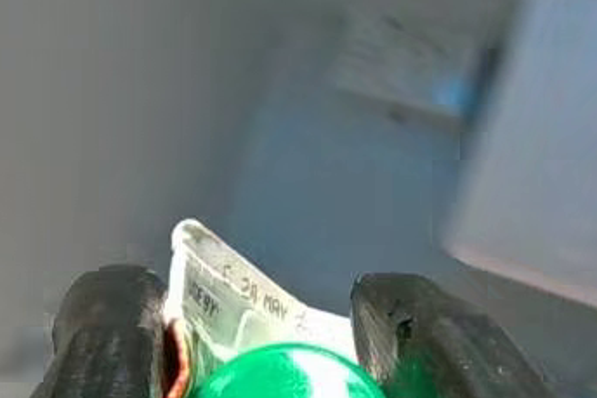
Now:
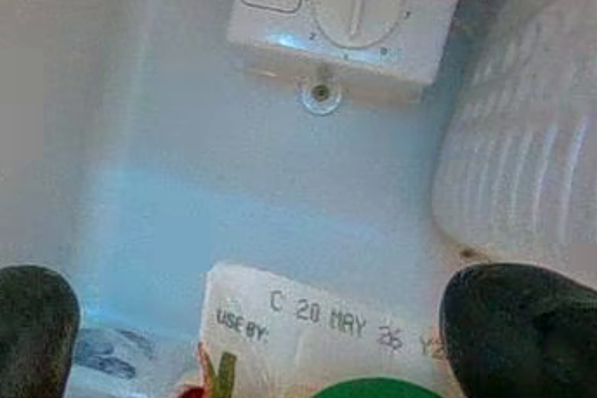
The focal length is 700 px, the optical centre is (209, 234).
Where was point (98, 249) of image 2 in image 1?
[235, 208]
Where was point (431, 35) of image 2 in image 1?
[455, 85]
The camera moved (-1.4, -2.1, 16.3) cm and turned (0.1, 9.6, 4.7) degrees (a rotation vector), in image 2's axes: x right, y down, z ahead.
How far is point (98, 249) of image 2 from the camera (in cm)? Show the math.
In image 1: (235, 208)
Lens distortion: small
Without the rotation = (235, 208) rotated by (-0.1, -9.6, -4.7) degrees = (115, 212)
Parallax in y = 212 - 249 = -37 px
Pixels from centre = 212 - 234 = -22 px
Depth = (focal length × move down - pixels from centre × move ahead) / parallax = (700 × (-2.1) - (-22) × 16.3) / (-37) = (-1470 - (-358.6)) / (-37) = -1111.4 / (-37) = 30.0 cm
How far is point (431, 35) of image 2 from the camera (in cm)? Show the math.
In image 1: (455, 85)
Lens distortion: small
Without the rotation = (455, 85) rotated by (-0.1, -9.6, -4.7) degrees = (317, 78)
Parallax in x = 317 - 431 = -114 px
Pixels from centre = 317 - 209 = 108 px
Depth = (focal length × move right - pixels from centre × move ahead) / parallax = (700 × (-1.4) - 108 × 16.3) / (-114) = (-980 - 1760.4) / (-114) = -2740.4 / (-114) = 24.0 cm
